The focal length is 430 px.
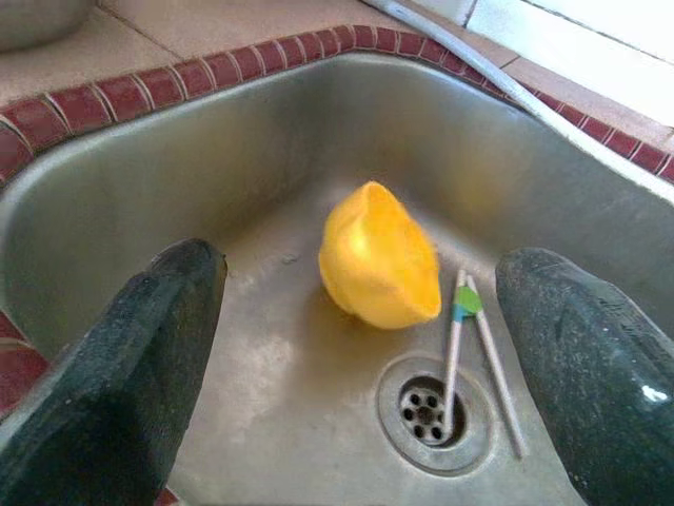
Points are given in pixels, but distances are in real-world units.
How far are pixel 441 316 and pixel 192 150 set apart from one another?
23.6 cm

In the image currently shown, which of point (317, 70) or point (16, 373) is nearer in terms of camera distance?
point (16, 373)

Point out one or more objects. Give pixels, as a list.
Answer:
- sink [253, 148]

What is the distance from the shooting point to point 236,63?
0.788ft

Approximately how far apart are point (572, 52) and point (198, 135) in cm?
30.8

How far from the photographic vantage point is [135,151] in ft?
0.653

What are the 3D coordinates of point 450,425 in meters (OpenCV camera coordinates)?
(0.083, 0.128, 0.297)

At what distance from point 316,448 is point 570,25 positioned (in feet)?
1.223

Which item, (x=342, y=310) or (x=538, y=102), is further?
(x=342, y=310)

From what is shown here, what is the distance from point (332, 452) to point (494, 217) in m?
0.219

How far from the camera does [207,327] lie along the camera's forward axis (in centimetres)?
8.4

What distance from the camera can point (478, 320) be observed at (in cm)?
35.4

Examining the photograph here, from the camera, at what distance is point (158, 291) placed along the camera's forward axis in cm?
6.9

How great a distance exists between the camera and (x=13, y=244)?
155 mm

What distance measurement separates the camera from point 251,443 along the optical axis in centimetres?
26.2

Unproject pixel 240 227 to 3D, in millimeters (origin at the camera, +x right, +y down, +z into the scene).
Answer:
(-69, -14, 310)

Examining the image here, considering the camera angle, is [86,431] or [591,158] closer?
[86,431]

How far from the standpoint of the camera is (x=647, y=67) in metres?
0.320
